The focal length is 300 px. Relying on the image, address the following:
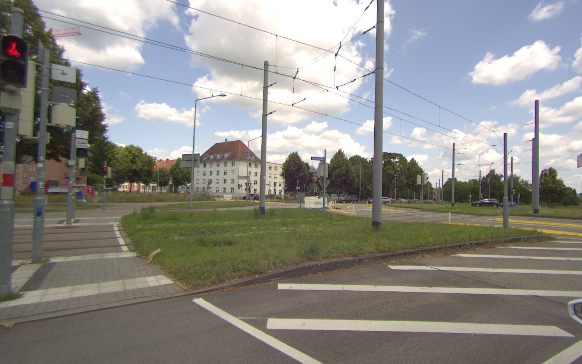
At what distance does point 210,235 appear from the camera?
27.0 feet

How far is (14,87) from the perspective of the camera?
360 cm

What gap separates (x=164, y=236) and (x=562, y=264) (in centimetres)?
974

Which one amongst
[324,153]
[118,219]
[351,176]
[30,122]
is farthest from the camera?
[351,176]

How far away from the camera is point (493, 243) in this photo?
27.9 ft

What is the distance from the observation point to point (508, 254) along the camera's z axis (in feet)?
23.3

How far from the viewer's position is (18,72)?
11.7 feet

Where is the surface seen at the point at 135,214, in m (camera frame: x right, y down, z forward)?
(-7.53, 1.40, 14.26)

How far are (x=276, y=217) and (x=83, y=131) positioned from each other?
18.6m

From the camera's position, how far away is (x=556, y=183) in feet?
216

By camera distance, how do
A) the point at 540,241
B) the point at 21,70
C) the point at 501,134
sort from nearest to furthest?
the point at 21,70 → the point at 540,241 → the point at 501,134

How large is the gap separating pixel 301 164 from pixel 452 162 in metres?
38.0

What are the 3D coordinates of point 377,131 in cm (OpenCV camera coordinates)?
(295, -178, 1043)

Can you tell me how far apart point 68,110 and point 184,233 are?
4.60m

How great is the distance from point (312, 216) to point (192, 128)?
16.5 metres

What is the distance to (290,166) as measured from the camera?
72.8m

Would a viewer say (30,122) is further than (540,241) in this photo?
No

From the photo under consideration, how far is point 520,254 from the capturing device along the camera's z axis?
7129 millimetres

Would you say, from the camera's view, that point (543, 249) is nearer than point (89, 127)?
Yes

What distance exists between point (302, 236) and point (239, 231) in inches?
99.9

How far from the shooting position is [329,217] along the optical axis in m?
15.3

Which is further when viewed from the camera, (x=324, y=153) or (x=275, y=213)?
(x=324, y=153)

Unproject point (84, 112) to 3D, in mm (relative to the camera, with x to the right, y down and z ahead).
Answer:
(-15518, -5160, 22193)
